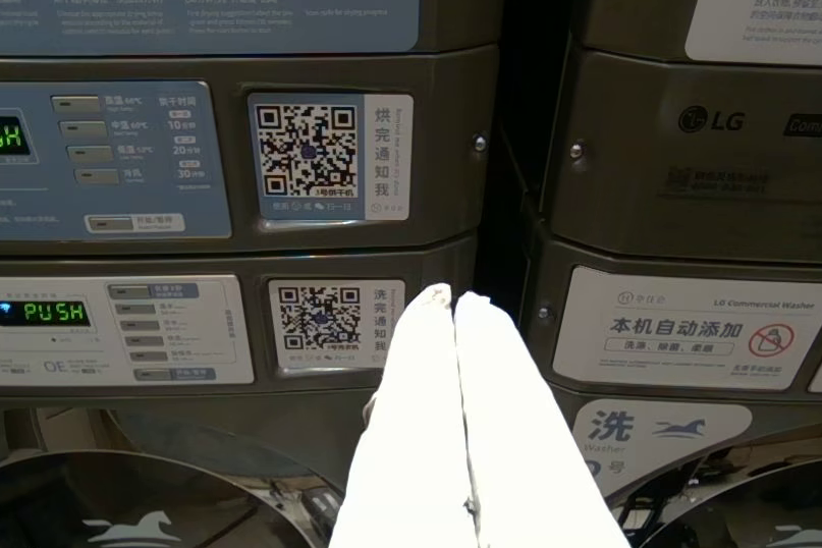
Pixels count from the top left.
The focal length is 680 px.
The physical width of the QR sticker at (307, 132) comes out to 6 centimeters.
